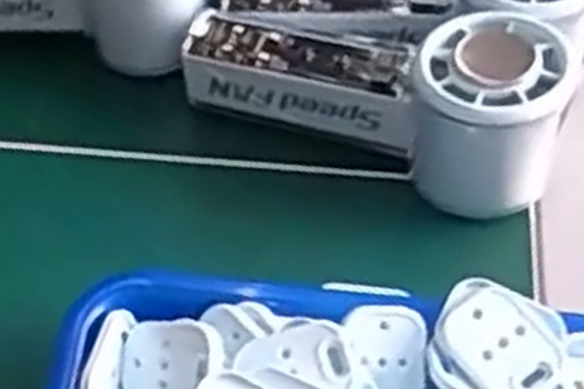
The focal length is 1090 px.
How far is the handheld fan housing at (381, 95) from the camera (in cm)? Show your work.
Endpoints: (191, 24), (556, 143)
Real span ≈ 15.6 cm
Span in the image = √((556 − 191)² + (143 − 24)²) = 384 px
Depth = focal length × real span ÷ span in the image = 1090 × 15.6 ÷ 384 = 44.3 cm
